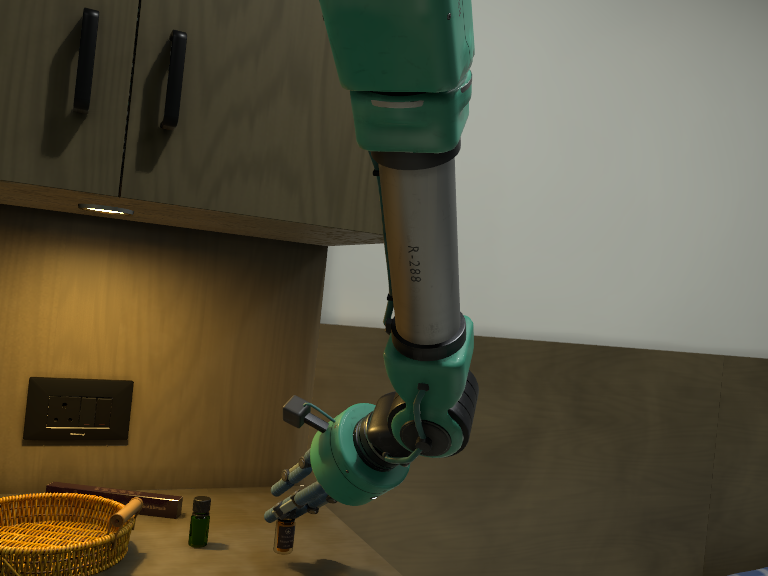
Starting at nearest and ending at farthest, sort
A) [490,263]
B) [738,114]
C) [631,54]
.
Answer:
[490,263] → [631,54] → [738,114]

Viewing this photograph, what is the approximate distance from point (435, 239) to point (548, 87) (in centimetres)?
102.4

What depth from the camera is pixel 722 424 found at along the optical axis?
1.689 metres

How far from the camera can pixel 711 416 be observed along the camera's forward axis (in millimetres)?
1671

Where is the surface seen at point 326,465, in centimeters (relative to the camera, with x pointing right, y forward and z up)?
(-6.2, 74.9, -19.1)

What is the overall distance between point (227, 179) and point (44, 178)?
183mm

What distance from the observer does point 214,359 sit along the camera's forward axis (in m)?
1.157

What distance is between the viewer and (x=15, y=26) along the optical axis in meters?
0.678

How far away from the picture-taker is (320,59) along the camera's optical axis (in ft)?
2.668

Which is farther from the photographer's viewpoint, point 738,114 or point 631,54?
point 738,114

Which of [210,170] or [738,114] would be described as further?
[738,114]

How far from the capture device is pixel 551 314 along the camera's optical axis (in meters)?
1.479

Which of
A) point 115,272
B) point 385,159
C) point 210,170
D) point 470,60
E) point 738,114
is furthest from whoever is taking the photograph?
point 738,114

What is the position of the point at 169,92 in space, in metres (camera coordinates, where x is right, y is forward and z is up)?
(-0.220, 0.715, 0.201)

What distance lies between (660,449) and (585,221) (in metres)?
0.561

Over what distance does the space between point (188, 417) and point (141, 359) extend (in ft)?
0.404

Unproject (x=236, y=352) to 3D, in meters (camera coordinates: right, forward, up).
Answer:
(-0.248, 1.172, -0.109)

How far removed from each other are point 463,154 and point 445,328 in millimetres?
824

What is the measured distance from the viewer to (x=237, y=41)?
77.1 centimetres

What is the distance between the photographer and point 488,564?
1408 mm

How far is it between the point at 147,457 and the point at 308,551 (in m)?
0.345

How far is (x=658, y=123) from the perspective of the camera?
5.217 feet

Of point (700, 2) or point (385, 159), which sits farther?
point (700, 2)
